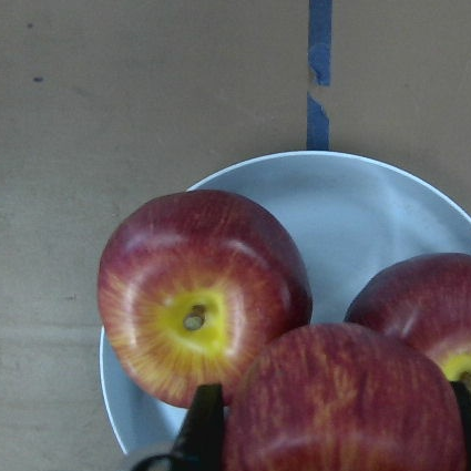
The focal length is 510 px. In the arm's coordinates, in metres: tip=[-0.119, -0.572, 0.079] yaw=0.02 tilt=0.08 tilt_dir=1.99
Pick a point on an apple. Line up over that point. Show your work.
Apple: at (339, 389)
Spot straight below the gripper: (324, 343)
Offset right in the image ≈ 0.001 m
Offset up in the image ≈ 0.020 m (measured in the arm's xy plane; from this camera angle, the point appears below the landing spot)
Image right, in the arm's axes = (cos(yaw), sin(yaw)) = (cos(0.02), sin(0.02)) = (1.000, 0.020)
Image up, in the arm's axes = (-sin(yaw), cos(yaw)) = (-0.020, 1.000)
Move = offset right * image right + offset up * image up = 0.001 * (1.000, 0.020) + 0.020 * (-0.020, 1.000) = (0.001, 0.020) m
Target = tip + move = (-0.119, -0.572) + (0.001, 0.020) = (-0.118, -0.552) m
Length of the move = sqrt(0.001^2 + 0.020^2) = 0.02002 m
Already lined up (within 0.02 m)? 0.02002 >= 0.02, so no
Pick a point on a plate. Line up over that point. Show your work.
Plate: at (367, 216)
Spot straight below the gripper: (324, 343)
Offset right in the image ≈ 0.020 m
Offset up in the image ≈ 0.059 m
Image right, in the arm's axes = (cos(yaw), sin(yaw)) = (cos(0.02), sin(0.02)) = (1.000, 0.020)
Image up, in the arm's axes = (-sin(yaw), cos(yaw)) = (-0.020, 1.000)
Move = offset right * image right + offset up * image up = 0.020 * (1.000, 0.020) + 0.059 * (-0.020, 1.000) = (0.019, 0.059) m
Target = tip + move = (-0.119, -0.572) + (0.019, 0.059) = (-0.100, -0.513) m
Length of the move = sqrt(0.019^2 + 0.059^2) = 0.062 m
Already lined up (within 0.02 m)? 0.062 >= 0.02, so no
